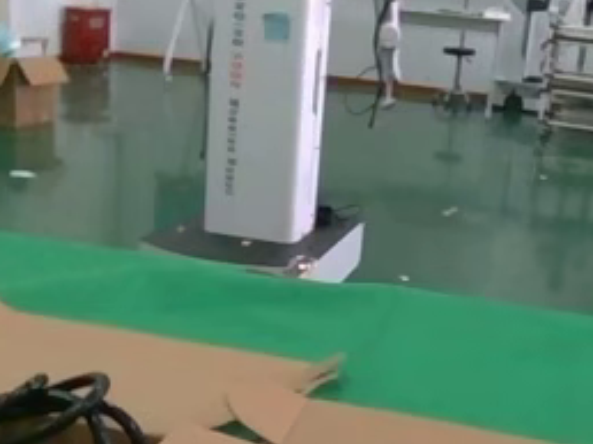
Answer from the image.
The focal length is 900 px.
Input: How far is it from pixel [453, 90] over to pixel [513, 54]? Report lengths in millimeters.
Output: 497 mm
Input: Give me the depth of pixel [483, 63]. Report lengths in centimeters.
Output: 639.5 cm
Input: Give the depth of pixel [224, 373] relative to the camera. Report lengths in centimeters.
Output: 62.4 cm
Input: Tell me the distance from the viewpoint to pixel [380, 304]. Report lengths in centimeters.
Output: 79.5 cm
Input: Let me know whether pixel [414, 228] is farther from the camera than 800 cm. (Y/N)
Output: N
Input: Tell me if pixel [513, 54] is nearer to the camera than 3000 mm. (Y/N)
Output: N
